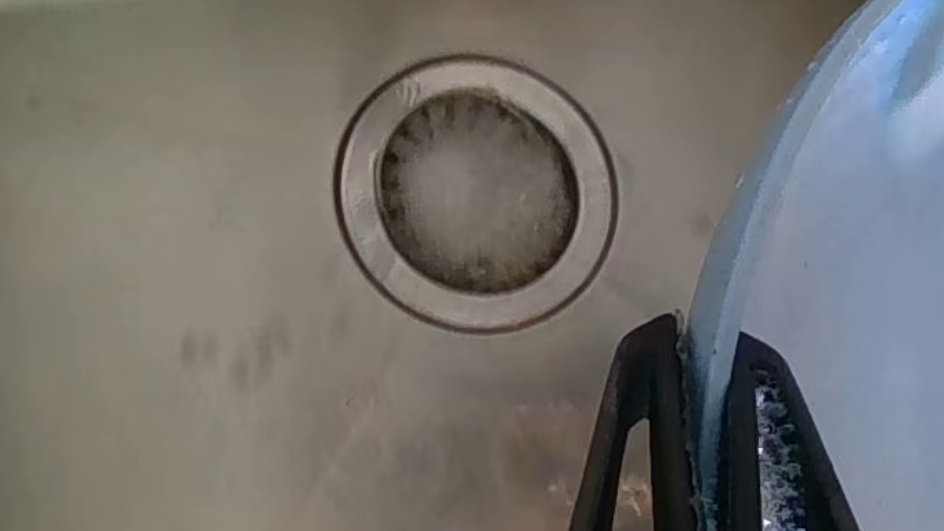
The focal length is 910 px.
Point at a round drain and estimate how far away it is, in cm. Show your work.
Position in the image: (473, 169)
Opposite edges: (339, 194), (614, 194)
Span in the image = 614 - 339 = 275 px
Physical span: about 10.7 cm
Distance = focal length * physical span / span in the image = 910 * 10.7 / 275 = 35.4 cm
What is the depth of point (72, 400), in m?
0.308
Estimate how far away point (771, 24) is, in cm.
38.7
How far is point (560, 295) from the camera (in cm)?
36.1
